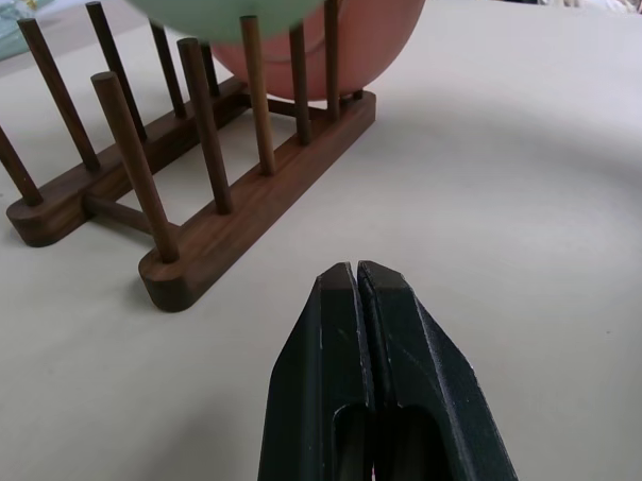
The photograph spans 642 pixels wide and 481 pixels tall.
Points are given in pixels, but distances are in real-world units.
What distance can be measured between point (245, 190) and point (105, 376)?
0.108 m

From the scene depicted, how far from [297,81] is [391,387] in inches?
7.86

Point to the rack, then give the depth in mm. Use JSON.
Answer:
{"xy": [189, 271], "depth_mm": 178}

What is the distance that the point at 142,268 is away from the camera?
177 mm

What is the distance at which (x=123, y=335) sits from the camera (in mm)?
171

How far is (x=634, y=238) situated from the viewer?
20.3cm

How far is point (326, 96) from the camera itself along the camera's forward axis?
271 millimetres

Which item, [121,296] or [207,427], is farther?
[121,296]

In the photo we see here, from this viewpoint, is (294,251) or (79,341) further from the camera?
(294,251)

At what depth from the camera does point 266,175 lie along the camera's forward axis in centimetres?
22.7

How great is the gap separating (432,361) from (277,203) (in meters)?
0.169

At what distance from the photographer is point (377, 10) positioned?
0.230 meters

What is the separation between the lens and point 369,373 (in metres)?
0.065

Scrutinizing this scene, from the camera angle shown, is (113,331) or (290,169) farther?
(290,169)

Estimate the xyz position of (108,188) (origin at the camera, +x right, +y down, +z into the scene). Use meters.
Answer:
(-0.123, -0.030, 0.240)

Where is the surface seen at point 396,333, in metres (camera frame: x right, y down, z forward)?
(0.013, 0.016, 0.070)

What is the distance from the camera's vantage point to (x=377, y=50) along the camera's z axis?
0.826 feet
